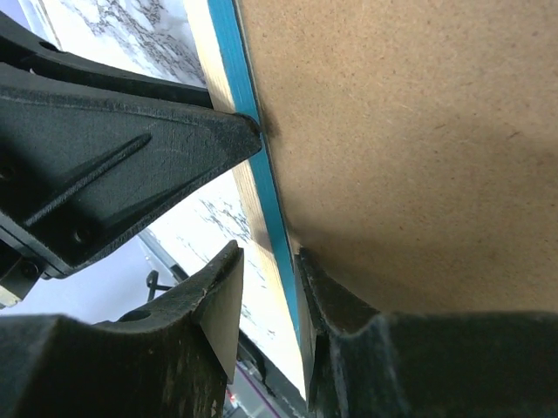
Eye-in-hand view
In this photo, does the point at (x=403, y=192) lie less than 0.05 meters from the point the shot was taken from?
no
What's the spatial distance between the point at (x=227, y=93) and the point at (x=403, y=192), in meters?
0.065 meters
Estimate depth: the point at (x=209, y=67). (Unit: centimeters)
11.5 centimeters
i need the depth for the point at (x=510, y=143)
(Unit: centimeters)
6.6 centimeters
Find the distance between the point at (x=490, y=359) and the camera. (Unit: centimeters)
3.0 centimeters
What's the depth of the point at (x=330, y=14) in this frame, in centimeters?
8.1 centimeters
